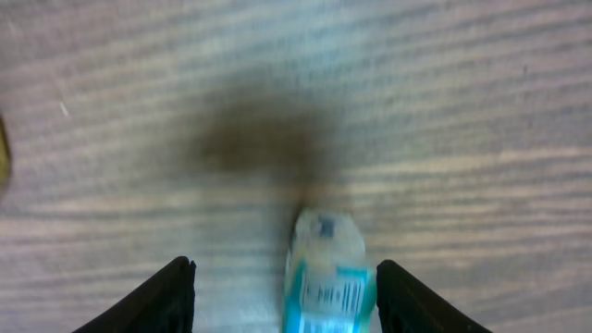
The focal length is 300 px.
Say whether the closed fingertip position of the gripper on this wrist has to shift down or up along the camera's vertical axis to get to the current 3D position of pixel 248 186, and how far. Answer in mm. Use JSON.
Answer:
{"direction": "up", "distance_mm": 25}

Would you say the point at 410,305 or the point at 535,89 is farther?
the point at 535,89

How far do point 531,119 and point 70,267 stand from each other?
0.735 feet

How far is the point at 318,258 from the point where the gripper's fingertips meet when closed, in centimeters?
1.0

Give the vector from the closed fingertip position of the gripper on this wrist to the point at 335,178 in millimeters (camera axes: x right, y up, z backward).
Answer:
(19, 29, -42)

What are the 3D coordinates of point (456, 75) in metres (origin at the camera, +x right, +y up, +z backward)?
(0.072, 0.039, -0.131)

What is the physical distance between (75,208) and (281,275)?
3.91 inches

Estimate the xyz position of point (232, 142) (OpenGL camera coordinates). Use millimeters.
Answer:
(-27, 10, -132)

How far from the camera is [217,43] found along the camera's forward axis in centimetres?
12.5

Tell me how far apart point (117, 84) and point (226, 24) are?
0.053 meters

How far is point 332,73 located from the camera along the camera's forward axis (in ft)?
0.423

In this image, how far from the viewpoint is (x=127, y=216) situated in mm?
136

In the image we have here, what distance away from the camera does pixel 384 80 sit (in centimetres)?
13.0

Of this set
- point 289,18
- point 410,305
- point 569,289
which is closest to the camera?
point 410,305

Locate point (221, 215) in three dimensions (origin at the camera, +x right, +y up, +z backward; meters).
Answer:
(-0.033, -0.023, -0.138)

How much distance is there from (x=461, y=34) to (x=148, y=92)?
137mm

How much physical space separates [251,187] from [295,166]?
0.073ft

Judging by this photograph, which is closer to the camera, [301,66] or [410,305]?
[410,305]

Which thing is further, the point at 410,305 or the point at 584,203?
the point at 584,203

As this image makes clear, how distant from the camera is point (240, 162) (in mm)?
134

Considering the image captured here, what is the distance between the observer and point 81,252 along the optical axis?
0.138 m

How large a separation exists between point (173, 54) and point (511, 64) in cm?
14.7

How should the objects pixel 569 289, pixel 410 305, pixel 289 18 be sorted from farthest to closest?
pixel 569 289, pixel 289 18, pixel 410 305

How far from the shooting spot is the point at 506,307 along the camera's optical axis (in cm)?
15.1

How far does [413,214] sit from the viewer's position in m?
0.141

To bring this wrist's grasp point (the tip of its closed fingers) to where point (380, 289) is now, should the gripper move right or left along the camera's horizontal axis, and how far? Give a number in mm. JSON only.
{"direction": "right", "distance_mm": 27}

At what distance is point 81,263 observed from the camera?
13.9cm
